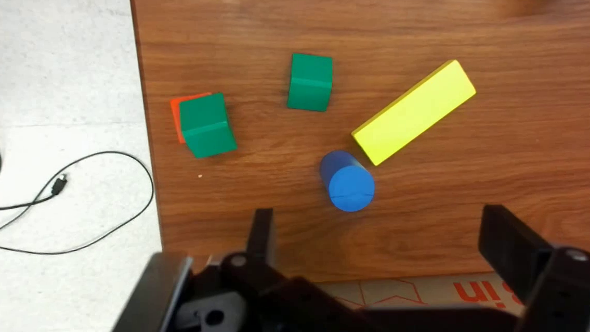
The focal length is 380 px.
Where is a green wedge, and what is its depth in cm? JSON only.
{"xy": [310, 83], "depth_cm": 26.9}
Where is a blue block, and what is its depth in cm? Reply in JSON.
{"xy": [352, 190], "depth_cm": 23.2}
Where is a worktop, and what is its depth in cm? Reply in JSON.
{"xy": [501, 147], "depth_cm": 31.1}
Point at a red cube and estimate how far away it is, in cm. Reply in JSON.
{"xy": [175, 110], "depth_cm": 25.9}
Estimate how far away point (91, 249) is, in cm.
109.4
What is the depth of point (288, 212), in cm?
31.4
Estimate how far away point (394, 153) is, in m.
0.307
